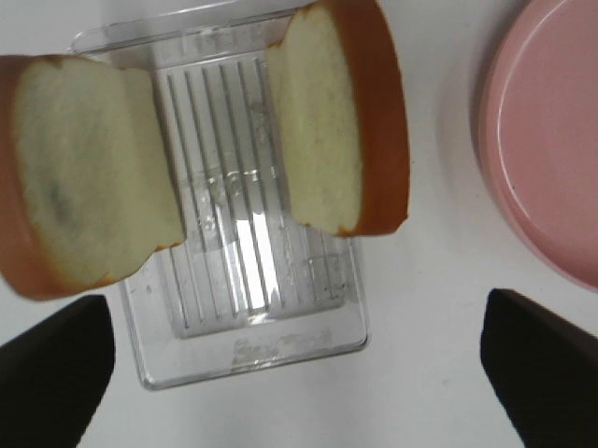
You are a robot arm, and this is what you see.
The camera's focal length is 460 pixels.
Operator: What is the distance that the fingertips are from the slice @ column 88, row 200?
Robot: 4.8 in
